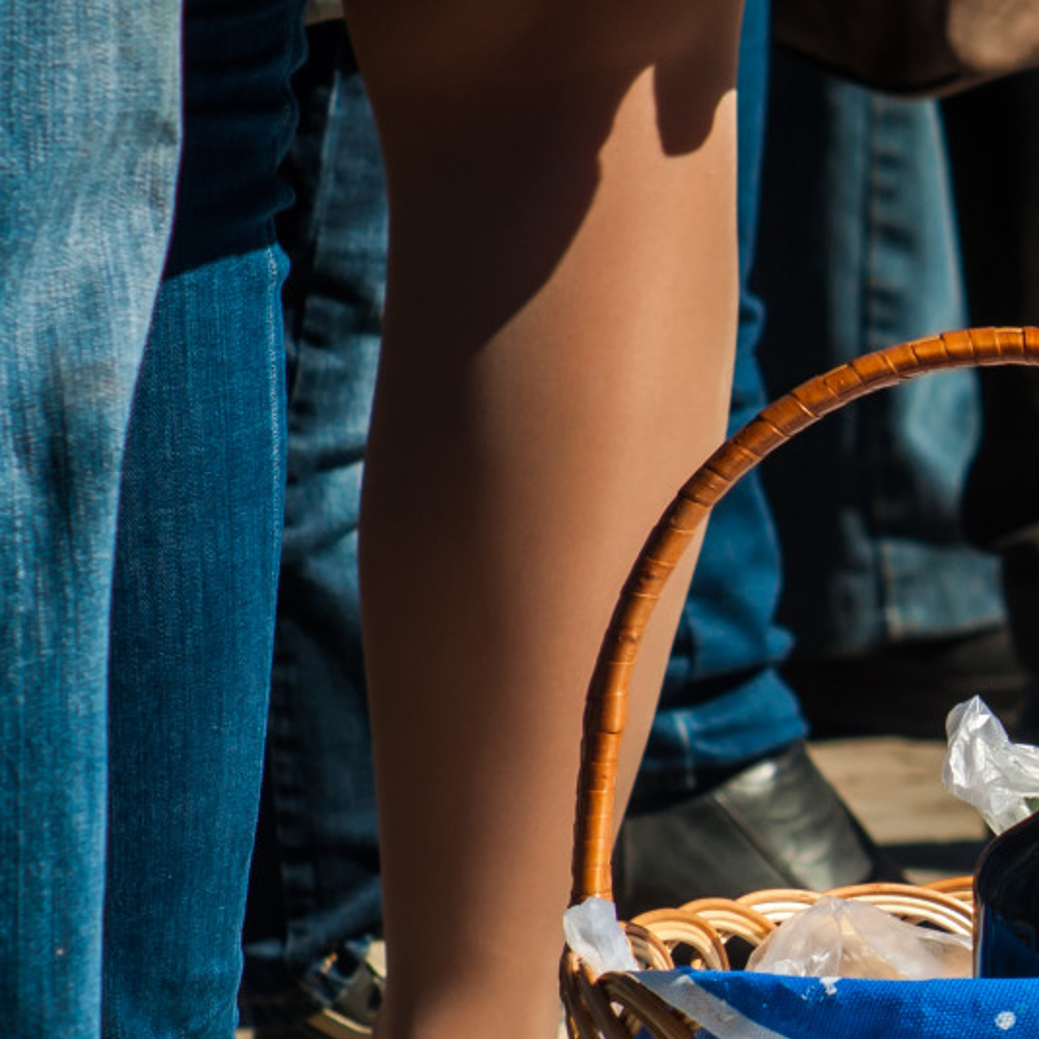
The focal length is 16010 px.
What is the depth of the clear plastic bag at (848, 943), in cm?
626.1
